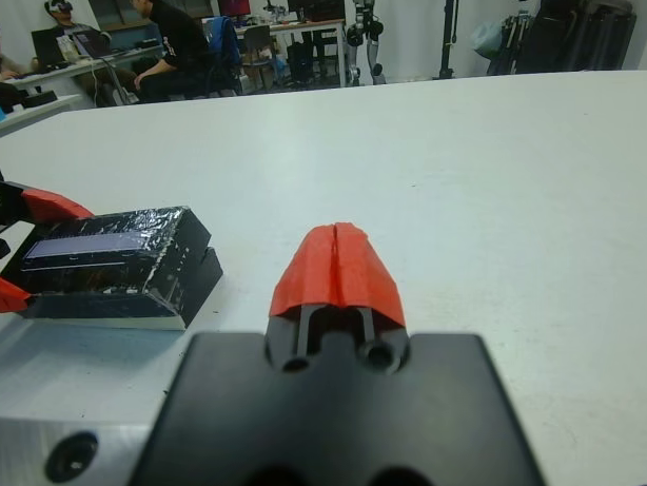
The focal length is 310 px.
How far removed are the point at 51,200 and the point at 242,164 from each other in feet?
0.698

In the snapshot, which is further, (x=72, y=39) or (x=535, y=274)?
(x=72, y=39)

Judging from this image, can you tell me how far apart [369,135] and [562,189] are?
0.241 meters

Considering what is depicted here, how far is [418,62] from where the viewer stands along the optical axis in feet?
10.095

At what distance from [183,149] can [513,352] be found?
46.9 cm

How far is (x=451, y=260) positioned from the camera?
0.625ft

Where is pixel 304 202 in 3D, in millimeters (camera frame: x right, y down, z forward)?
(-17, -35, 279)

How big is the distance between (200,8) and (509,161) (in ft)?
13.511

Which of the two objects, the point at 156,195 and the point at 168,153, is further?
the point at 168,153

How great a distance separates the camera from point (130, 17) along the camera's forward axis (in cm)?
330.6

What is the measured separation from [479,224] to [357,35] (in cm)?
279.5

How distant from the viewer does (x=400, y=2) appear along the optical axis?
287.8cm

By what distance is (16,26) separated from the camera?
2.574 m

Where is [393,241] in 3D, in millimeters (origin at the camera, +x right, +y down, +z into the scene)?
(48, -1, 214)

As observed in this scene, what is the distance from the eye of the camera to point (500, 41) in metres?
2.389

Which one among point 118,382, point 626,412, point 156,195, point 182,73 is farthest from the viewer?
point 182,73

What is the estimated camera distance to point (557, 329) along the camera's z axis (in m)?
0.141

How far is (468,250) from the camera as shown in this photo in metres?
0.198

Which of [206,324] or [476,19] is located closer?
[206,324]

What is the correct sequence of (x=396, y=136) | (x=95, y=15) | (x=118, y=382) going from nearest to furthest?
(x=118, y=382) → (x=396, y=136) → (x=95, y=15)

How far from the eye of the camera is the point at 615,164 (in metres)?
0.282

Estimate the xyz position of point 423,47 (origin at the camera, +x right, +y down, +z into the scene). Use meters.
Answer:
(0.932, -1.817, 3.004)

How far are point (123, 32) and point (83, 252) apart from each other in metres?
4.090
